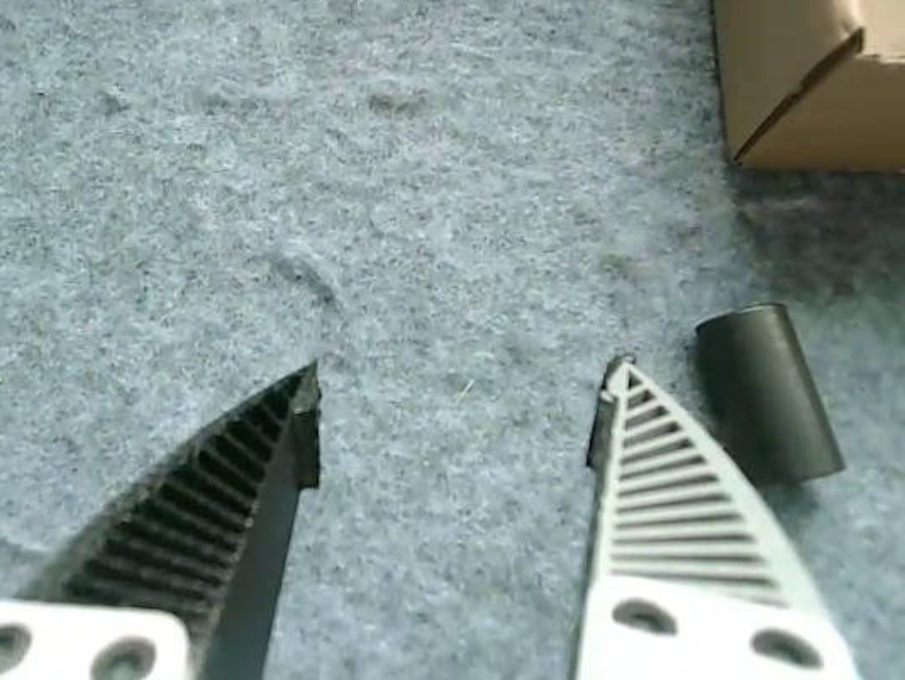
(1) how wide the sleeve is?
Solution: 0.021 m
(2) What is the longest measurement of the sleeve?
(1) 0.034 m (2) 0.020 m
Solution: 1
(3) The sleeve — depth?
(1) 0.070 m (2) 0.150 m
Solution: 2
